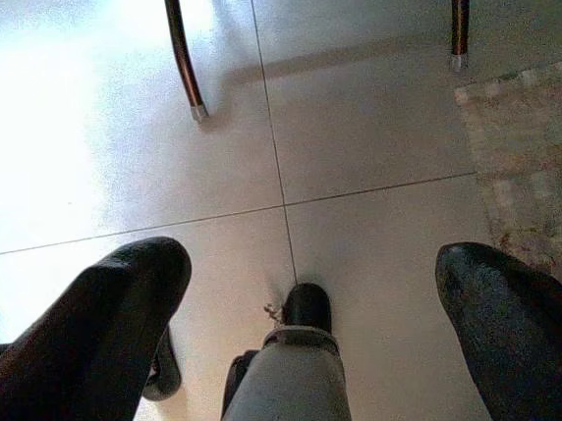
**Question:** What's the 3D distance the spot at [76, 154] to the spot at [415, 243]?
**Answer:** 23.2 inches

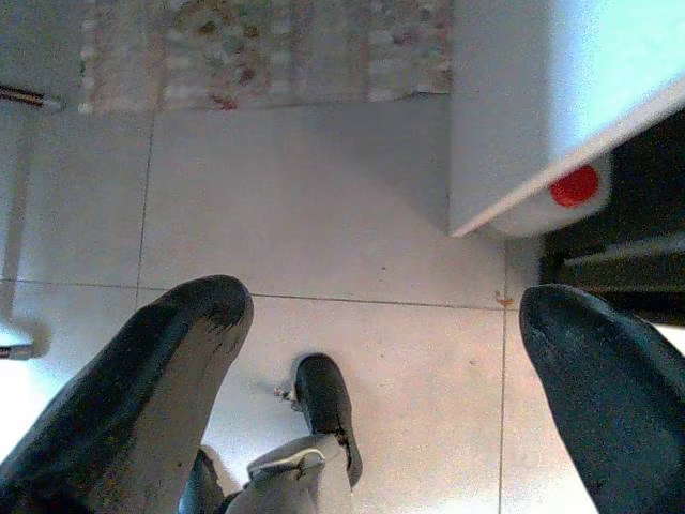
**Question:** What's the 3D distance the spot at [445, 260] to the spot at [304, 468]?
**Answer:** 15.3 inches

